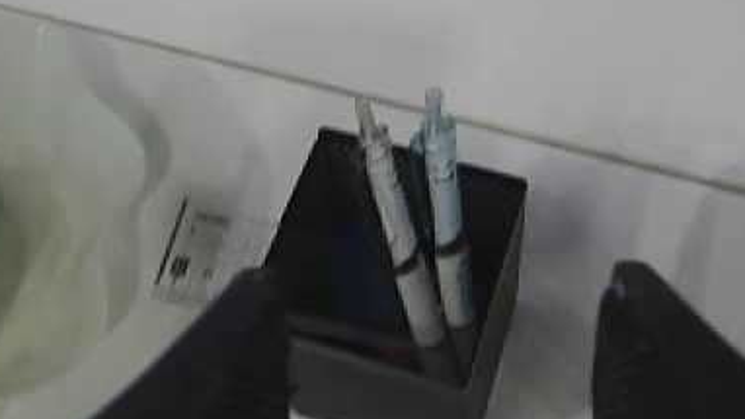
Prompt: What is the lateral distance, with direction, from the gripper tips to the black pen holder at pixel (402, 380) (centimeters)? Positive means right.
Response: -0.8

Prompt: From the camera's perspective on the wrist, up or down to point at the black pen holder at pixel (402, 380)?
Response: down

Prompt: How far must I push the gripper forward so the fingertips line up with the black pen holder at pixel (402, 380) (centimeters)?
Response: 12.3

